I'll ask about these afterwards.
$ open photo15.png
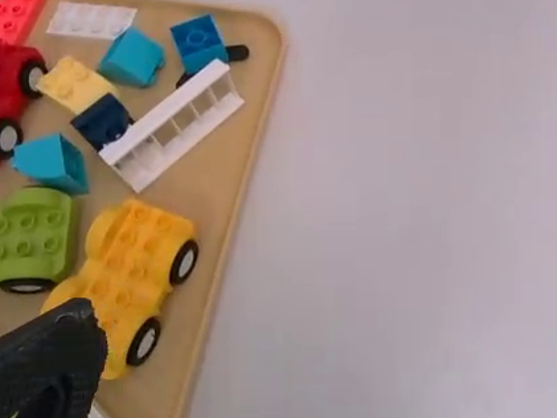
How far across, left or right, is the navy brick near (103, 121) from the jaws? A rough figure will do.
Left by 16 cm

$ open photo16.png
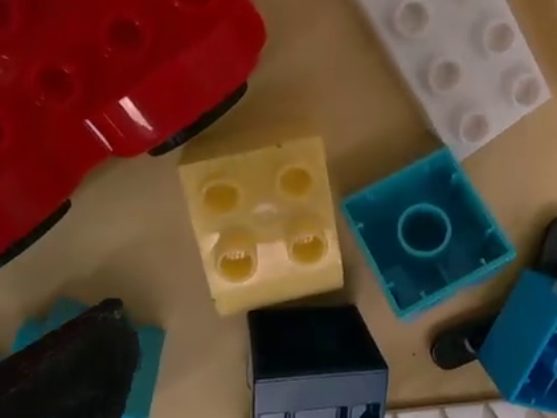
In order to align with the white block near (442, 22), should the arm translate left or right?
Right

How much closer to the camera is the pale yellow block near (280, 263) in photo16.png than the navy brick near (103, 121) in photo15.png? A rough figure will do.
21 cm

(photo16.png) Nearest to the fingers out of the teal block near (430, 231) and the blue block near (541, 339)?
The teal block

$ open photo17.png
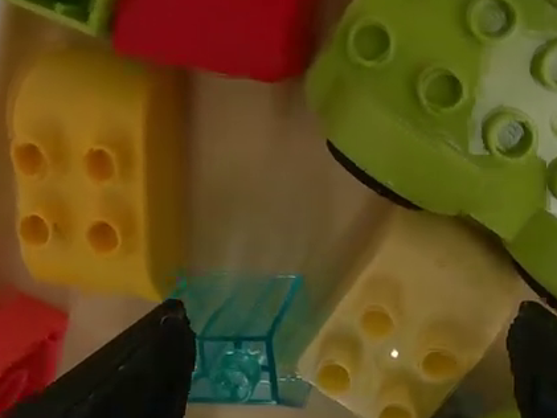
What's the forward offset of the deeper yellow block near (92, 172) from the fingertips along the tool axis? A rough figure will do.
3 cm

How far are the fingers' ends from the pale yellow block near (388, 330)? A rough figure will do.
2 cm

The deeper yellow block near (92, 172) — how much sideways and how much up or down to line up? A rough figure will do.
Left by 6 cm, up by 2 cm

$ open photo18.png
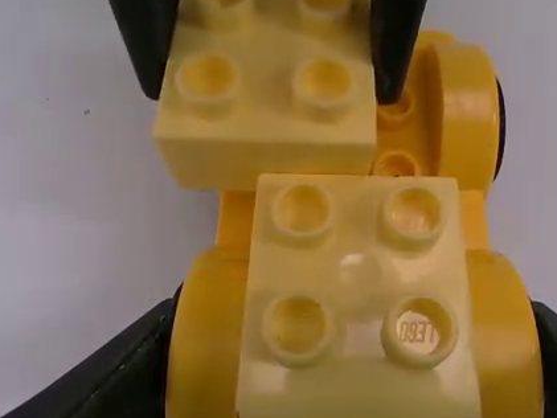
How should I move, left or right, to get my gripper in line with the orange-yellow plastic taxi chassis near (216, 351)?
Left

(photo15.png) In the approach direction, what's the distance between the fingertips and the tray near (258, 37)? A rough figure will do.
33 cm

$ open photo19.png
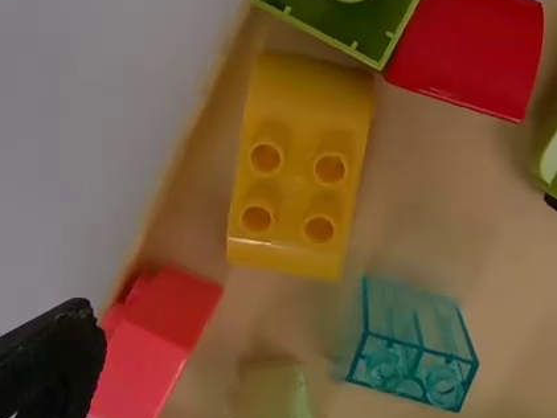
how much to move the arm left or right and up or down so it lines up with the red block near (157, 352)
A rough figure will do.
Left by 5 cm, down by 4 cm

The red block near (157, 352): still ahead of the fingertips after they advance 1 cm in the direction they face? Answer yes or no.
Yes

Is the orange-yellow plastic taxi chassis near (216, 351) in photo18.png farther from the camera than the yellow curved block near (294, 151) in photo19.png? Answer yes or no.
No

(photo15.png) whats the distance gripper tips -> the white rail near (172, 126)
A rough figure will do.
28 cm

